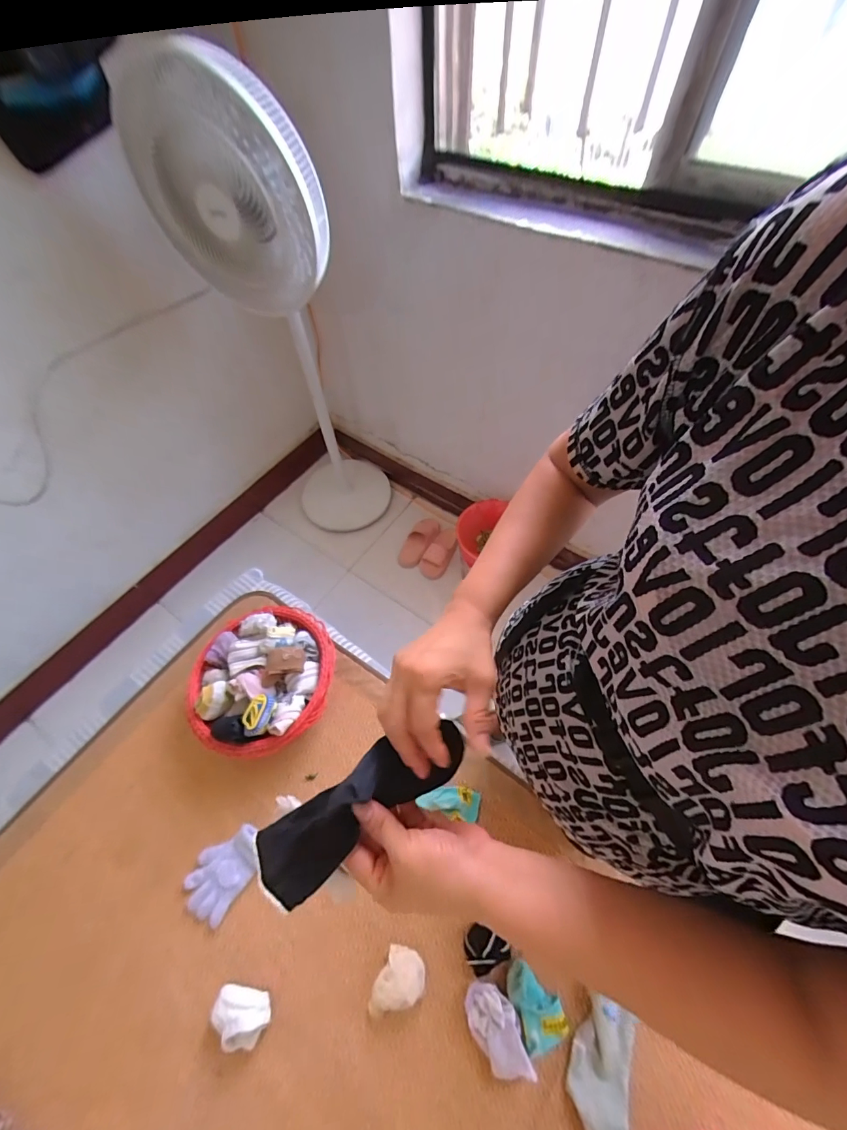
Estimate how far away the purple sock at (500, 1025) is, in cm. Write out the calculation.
Opposite edges: (478, 980), (512, 1081)
Physical size ≈ 15.6 cm
Size in pixels = sqrt((512 - 478)^2 + (1081 - 980)^2) = 107 px
Focal length ≈ 410 px
Distance = focal length * physical size / size in pixels = 410 * 15.6 / 107 = 59.8 cm
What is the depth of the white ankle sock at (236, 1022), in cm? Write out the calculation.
Opposite edges: (234, 983), (234, 1053)
Physical size ≈ 10.4 cm
Size in pixels = 1053 - 983 = 70 px
Distance = focal length * physical size / size in pixels = 410 * 10.4 / 70 = 60.9 cm
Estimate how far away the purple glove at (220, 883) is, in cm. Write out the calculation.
Opposite edges: (255, 828), (191, 915)
Physical size ≈ 18.6 cm
Size in pixels = sqrt((255 - 191)^2 + (915 - 828)^2) = 108 px
Distance = focal length * physical size / size in pixels = 410 * 18.6 / 108 = 70.6 cm
